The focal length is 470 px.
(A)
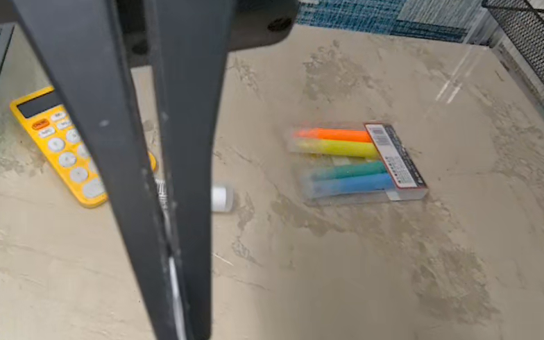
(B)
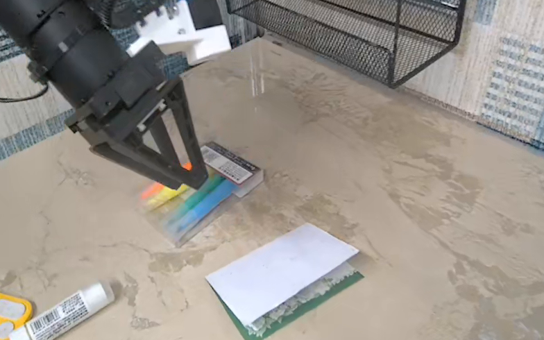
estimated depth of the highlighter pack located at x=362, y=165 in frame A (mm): 519
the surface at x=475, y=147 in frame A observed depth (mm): 619
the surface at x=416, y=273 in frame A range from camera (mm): 466
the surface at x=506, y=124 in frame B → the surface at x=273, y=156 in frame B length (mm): 296
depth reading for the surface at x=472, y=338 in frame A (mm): 439
